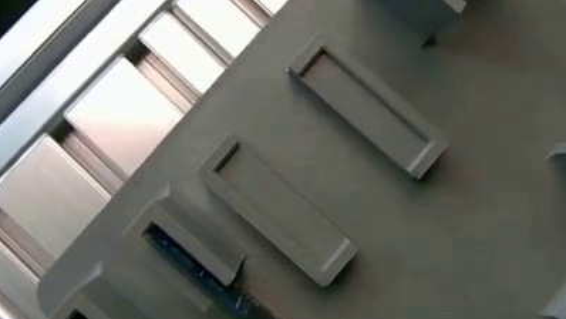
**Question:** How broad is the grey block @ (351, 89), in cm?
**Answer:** 1.8cm

